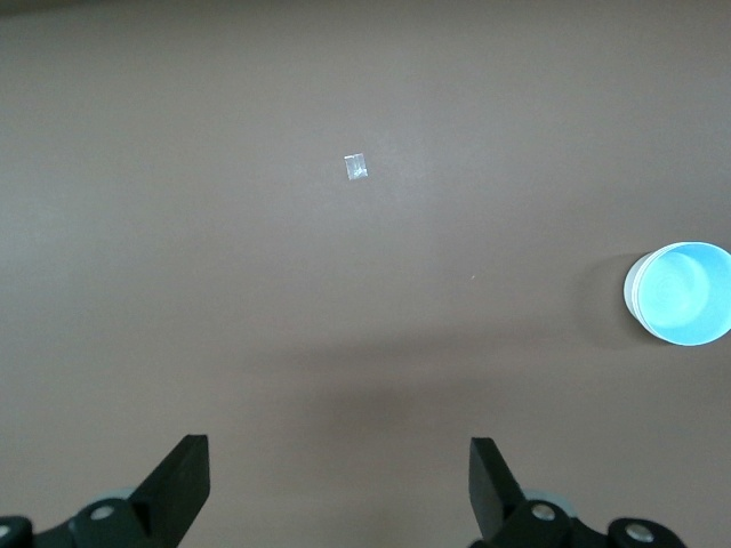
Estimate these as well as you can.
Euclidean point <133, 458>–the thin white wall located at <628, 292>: 70.3 cm.
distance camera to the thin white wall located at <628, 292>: 54.8 cm.
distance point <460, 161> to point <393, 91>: 12.1 cm.
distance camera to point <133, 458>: 62.1 cm.
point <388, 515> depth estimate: 60.5 cm.
